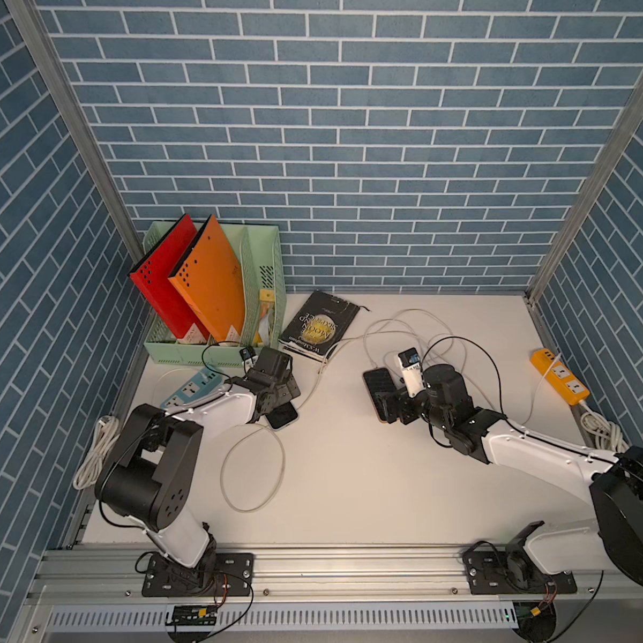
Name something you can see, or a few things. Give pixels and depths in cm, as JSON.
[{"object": "orange folder", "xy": [202, 278], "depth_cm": 86.6}, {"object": "red folder", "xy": [149, 276], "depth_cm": 87.6}]
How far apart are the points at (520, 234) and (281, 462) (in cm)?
88.9
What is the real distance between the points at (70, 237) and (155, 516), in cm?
68.9
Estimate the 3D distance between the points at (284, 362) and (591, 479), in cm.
52.4
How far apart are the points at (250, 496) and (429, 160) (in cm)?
86.6
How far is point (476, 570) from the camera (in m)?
0.75
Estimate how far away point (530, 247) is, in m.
1.15
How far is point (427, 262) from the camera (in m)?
1.18
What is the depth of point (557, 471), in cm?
51.4
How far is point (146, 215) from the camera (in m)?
1.05
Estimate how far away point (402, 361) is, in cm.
79.0
